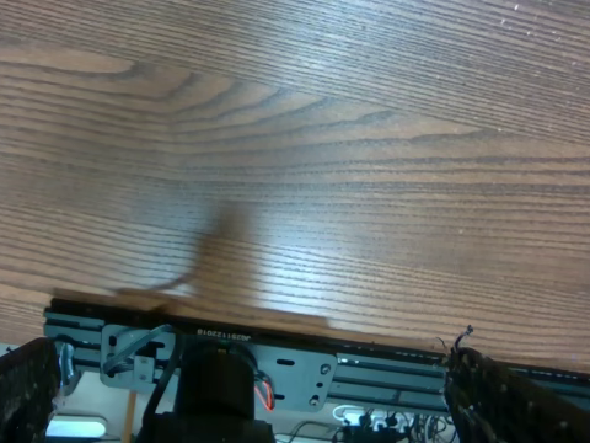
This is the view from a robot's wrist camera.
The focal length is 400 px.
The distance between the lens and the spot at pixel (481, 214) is 335 mm.
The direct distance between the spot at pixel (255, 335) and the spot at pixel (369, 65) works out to 229 mm.
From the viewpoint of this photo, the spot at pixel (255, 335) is 339 mm away.
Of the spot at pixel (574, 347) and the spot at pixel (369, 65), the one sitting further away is the spot at pixel (574, 347).
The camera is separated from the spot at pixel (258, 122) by 287 mm.
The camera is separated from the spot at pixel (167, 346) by 329 mm.
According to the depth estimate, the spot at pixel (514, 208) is 336 mm from the camera.
